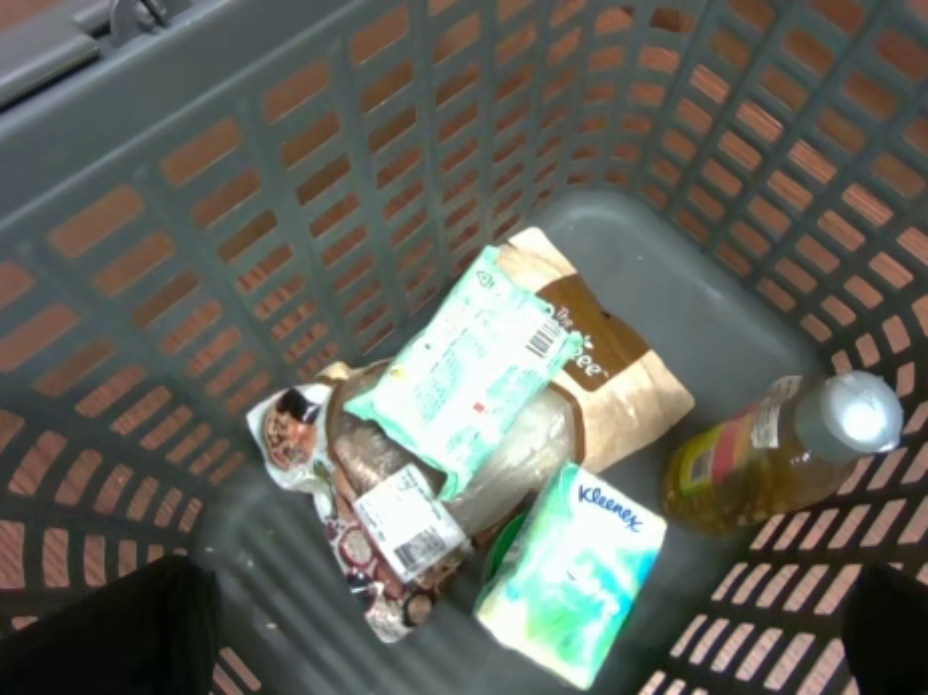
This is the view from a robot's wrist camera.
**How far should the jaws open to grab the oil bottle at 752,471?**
0.046 m.

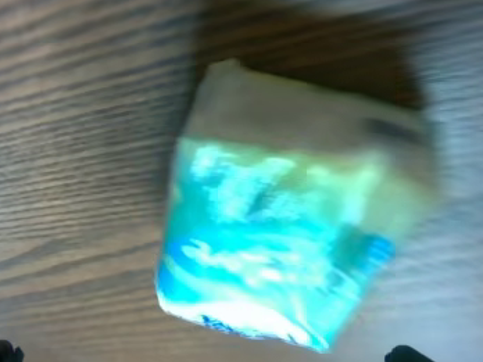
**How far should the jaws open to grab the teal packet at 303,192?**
0.046 m.

